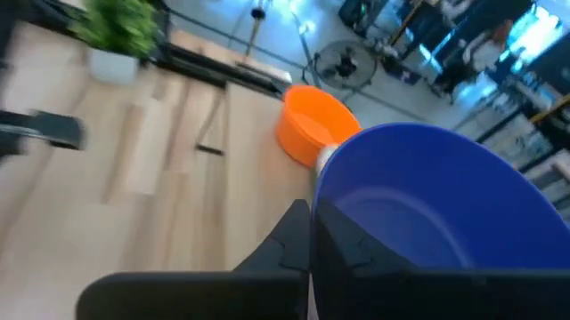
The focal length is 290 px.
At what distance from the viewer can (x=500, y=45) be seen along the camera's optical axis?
359.1 centimetres

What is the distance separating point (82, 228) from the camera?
338 mm

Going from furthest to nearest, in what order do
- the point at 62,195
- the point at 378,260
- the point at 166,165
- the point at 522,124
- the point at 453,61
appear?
the point at 453,61, the point at 522,124, the point at 166,165, the point at 62,195, the point at 378,260

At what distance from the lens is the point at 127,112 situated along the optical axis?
474 millimetres

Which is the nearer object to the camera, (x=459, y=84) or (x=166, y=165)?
(x=166, y=165)

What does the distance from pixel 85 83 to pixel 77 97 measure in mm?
37

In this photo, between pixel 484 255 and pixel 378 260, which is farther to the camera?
pixel 484 255

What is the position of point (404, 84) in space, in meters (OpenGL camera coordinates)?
(1.582, 1.022, -3.745)

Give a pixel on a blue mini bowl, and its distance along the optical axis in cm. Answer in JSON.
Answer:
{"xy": [446, 204], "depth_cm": 15.6}

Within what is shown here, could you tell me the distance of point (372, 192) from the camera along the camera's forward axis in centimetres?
15.5

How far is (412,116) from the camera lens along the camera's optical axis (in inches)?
125.29

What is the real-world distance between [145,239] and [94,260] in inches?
2.28

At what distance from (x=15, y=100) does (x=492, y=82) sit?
189.66 inches

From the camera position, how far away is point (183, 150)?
48.1 centimetres

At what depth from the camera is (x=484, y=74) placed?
3.87m

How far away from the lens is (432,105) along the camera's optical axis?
3.75 m

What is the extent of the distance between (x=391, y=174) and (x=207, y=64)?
0.57 meters

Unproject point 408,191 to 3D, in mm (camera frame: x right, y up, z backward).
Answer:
(69, -16, -158)
